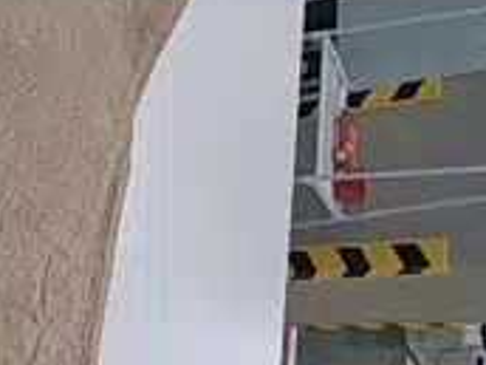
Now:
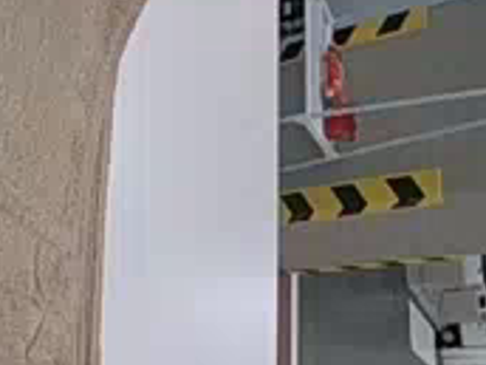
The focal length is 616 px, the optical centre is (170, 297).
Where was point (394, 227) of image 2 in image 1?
[397, 292]
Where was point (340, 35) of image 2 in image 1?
[354, 98]
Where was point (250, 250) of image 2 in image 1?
[252, 360]
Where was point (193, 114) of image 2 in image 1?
[203, 224]
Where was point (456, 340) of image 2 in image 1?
out of view
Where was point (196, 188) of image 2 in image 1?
[200, 303]
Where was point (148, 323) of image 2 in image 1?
out of view
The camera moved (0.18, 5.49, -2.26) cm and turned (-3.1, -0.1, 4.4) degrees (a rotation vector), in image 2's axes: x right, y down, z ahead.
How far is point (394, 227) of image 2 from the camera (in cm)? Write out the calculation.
Match in image 1: (397, 292)
Lens distortion: small
Corrected for the turn = (397, 292) rotated by (3.1, 0.1, -4.4) degrees = (396, 241)
Parallax in y = 241 - 227 = 14 px
Pixels from centre = 241 - 297 = -56 px
Depth = (focal length × move down - pixels from centre × move ahead) / parallax = (616 × 5.49 - (-56) × (-2.26)) / 14 = (3381.84 - 126.56) / 14 = 3255.28 / 14 = 232.5 cm
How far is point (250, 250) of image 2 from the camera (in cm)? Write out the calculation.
Match in image 1: (252, 360)
Lens distortion: small
Corrected for the turn = (252, 360) rotated by (3.1, 0.1, -4.4) degrees = (256, 320)
Parallax in y = 320 - 250 = 70 px
Pixels from centre = 320 - 297 = 23 px
Depth = (focal length × move down - pixels from centre × move ahead) / parallax = (616 × 5.49 - 23 × (-2.26)) / 70 = (3381.84 - (-51.98)) / 70 = 3433.82 / 70 = 49.1 cm
